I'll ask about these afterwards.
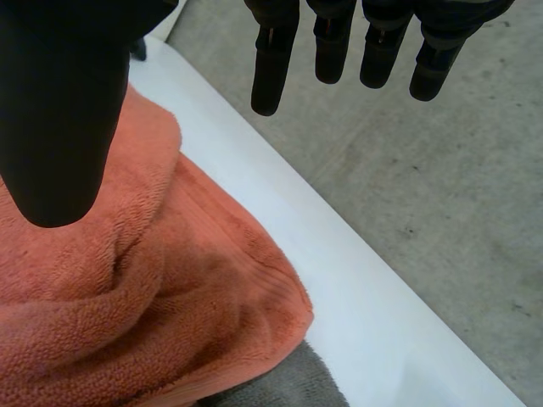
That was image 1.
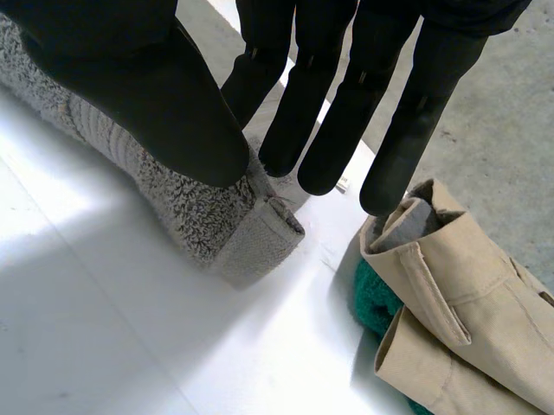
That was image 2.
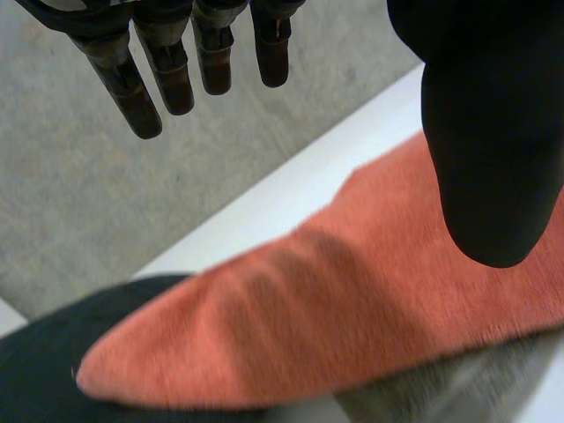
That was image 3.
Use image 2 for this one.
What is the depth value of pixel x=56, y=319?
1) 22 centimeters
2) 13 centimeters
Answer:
2)
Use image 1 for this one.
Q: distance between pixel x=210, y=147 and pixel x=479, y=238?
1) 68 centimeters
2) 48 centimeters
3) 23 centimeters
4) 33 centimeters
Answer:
2)
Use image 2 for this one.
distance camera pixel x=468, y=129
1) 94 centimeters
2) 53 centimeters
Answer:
2)
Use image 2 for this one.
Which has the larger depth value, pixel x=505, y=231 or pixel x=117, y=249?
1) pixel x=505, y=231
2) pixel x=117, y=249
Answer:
1)
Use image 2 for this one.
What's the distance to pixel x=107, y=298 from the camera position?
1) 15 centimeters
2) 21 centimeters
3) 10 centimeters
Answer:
1)
